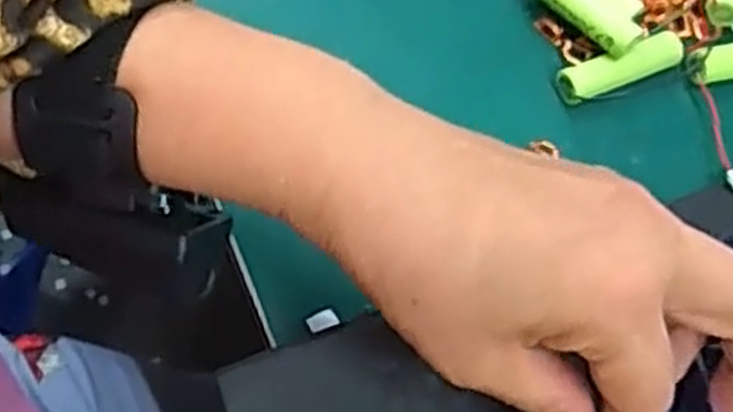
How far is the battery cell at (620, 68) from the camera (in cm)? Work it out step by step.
Edge pixels: (558, 92), (683, 43)
True size ≈ 5.3 cm
Apparent size = √((683 − 558)² + (92 − 43)²) = 134 px
Focal length ≈ 950 px
Distance = focal length × true size / apparent size = 950 × 5.3 / 134 = 37.6 cm
